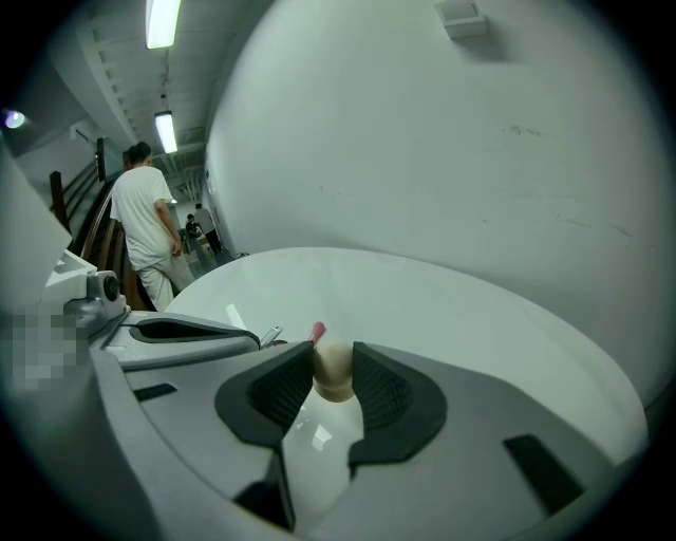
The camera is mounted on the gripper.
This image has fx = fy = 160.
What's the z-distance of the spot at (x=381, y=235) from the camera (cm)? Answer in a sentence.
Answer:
The camera is 46 cm from the spot at (x=381, y=235).
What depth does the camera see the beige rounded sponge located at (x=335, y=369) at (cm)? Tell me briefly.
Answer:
10 cm.
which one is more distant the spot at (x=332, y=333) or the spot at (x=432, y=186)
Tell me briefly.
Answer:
the spot at (x=432, y=186)
